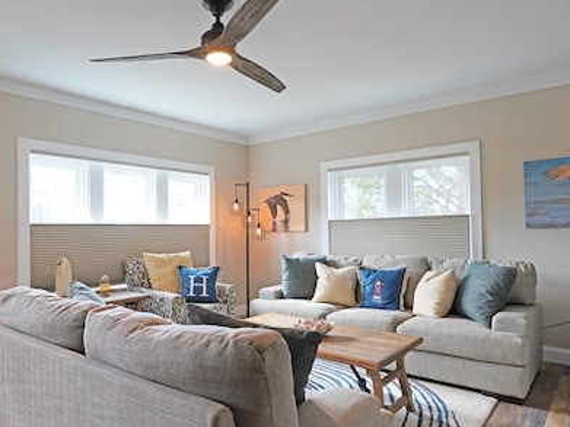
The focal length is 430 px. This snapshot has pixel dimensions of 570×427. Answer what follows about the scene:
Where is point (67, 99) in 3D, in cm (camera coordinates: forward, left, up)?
(399, 209, 109)

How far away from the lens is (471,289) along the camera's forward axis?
3527 mm

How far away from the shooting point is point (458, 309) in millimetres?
3688

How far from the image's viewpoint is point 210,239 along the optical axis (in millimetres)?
5438

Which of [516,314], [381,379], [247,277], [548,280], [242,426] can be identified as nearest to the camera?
[242,426]

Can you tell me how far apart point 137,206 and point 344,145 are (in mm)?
2482

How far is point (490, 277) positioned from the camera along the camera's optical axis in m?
3.50

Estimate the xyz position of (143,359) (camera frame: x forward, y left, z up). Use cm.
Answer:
(134, 46, -47)

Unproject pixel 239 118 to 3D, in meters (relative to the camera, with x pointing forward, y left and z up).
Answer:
(5.06, 0.55, 1.10)

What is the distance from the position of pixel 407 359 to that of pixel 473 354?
1.63 feet

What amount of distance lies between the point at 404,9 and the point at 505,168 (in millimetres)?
2136

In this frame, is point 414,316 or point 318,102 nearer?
point 414,316

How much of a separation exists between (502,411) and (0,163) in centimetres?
425

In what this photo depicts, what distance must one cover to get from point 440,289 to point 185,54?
266cm

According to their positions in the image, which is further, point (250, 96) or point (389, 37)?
point (250, 96)

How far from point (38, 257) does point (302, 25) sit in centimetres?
299

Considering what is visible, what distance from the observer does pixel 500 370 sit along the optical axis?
3.12m

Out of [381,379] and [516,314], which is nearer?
[381,379]

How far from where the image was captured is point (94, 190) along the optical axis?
14.2 ft

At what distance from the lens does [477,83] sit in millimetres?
4181

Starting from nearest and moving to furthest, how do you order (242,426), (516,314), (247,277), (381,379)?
(242,426)
(381,379)
(516,314)
(247,277)

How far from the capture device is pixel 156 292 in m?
4.00

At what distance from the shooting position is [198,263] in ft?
17.4
